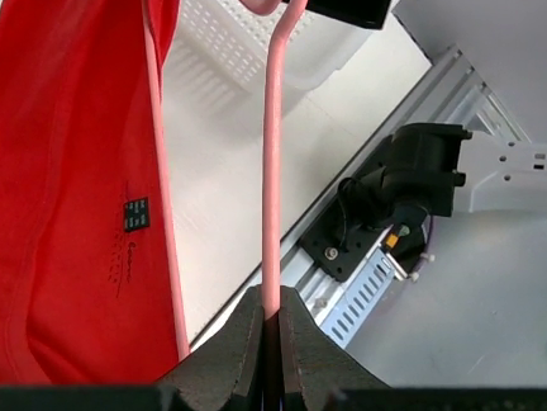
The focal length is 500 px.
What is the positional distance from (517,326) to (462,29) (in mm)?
420

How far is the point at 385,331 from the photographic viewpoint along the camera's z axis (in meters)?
0.57

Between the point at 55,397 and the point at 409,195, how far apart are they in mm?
456

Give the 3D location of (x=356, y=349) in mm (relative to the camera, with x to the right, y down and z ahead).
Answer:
(92, 160, 544)

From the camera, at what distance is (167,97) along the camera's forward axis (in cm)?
50.8

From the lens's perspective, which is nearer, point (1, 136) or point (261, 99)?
point (1, 136)

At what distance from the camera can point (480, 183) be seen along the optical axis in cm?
43.7

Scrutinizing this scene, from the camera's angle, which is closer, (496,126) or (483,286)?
(483,286)

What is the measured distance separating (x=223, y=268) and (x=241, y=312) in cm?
37.6

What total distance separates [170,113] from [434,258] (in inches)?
14.49

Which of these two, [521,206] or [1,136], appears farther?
[521,206]

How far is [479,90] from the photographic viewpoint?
0.74m

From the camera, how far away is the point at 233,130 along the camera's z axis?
1.754ft

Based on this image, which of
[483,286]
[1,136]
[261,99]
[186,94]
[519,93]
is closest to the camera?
[1,136]

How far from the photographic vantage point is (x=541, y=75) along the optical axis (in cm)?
68.1

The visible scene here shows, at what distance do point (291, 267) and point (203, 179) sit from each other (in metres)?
0.13

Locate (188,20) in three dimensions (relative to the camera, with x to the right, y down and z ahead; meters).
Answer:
(-0.086, -0.184, 0.509)

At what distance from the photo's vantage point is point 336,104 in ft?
2.00

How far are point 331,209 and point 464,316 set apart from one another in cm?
23.9

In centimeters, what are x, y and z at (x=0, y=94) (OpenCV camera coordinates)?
(-18.7, -7.6, 34.5)

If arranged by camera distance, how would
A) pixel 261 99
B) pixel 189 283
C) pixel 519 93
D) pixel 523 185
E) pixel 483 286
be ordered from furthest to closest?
pixel 519 93
pixel 483 286
pixel 261 99
pixel 189 283
pixel 523 185

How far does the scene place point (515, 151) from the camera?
440 mm

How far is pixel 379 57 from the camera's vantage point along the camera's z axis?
665 millimetres
